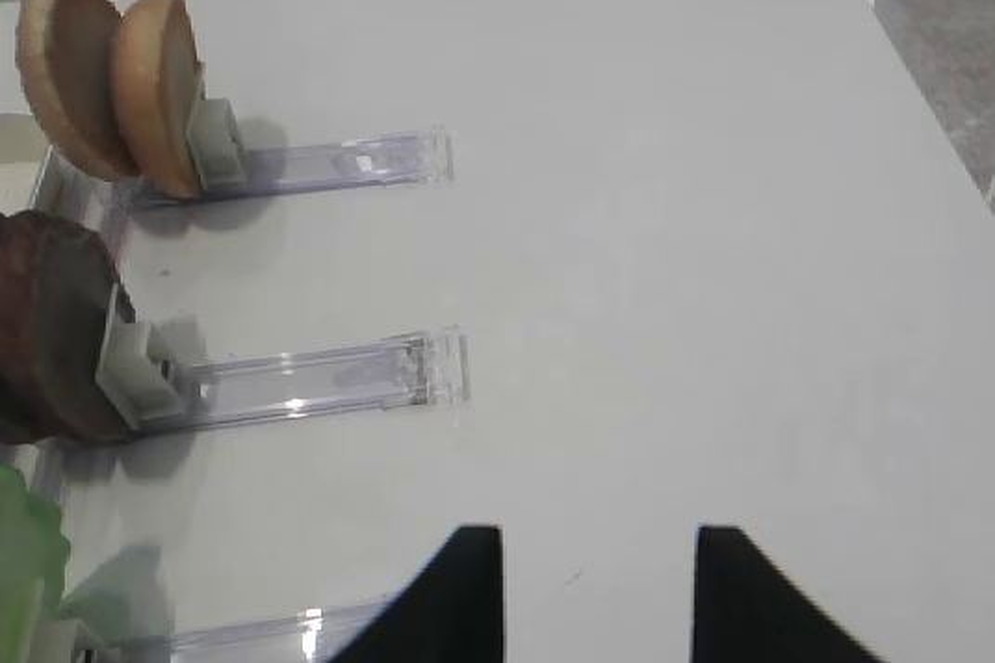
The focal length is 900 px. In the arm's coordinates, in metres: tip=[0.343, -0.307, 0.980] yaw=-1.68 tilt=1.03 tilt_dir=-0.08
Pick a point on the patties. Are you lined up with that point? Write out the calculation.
Patties: pixel (56, 344)
Spot straight below the gripper: below the picture
Gap right in the picture ≈ -0.199 m
Gap up in the picture ≈ 0.159 m
Picture right, in the arm's axes = (cos(yaw), sin(yaw)) = (cos(-1.68), sin(-1.68)) = (-0.109, -0.994)
Picture up, in the arm's axes = (-sin(yaw), cos(yaw)) = (0.994, -0.109)
Move = gap right × picture right + gap up × picture up = -0.199 × (-0.109, -0.994) + 0.159 × (0.994, -0.109) = (0.180, 0.180) m
Target = tip + move = (0.343, -0.307) + (0.180, 0.180) = (0.523, -0.127) m
Length of the move = √(0.180² + 0.180²) = 0.255 m
Lined up (within 0.02 m)? 0.255 ≥ 0.02, so no
